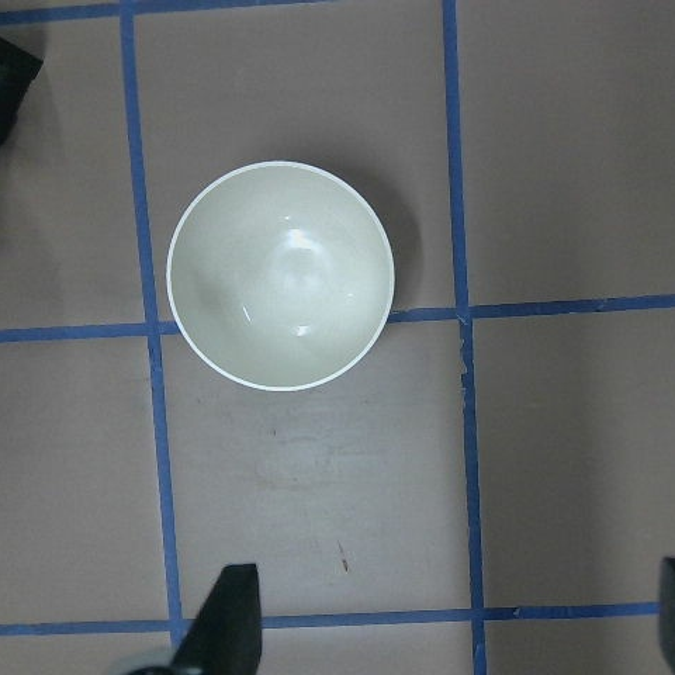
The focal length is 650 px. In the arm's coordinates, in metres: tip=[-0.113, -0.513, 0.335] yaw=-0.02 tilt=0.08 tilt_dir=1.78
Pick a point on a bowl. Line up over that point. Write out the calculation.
Bowl: at (280, 266)
Where the gripper would land: (432, 397)
Offset right in the picture ≈ -0.113 m
Offset up in the picture ≈ 0.103 m
Picture right, in the arm's axes = (cos(yaw), sin(yaw)) = (cos(-0.02), sin(-0.02)) = (1.000, -0.020)
Picture up, in the arm's axes = (-sin(yaw), cos(yaw)) = (0.020, 1.000)
Move = offset right * picture right + offset up * picture up = -0.113 * (1.000, -0.020) + 0.103 * (0.020, 1.000) = (-0.111, 0.105) m
Target = tip + move = (-0.113, -0.513) + (-0.111, 0.105) = (-0.224, -0.408) m
Distance to move = sqrt((-0.111)^2 + 0.105^2) = 0.153 m
Lined up already (within 0.02 m)? 0.153 >= 0.02, so no
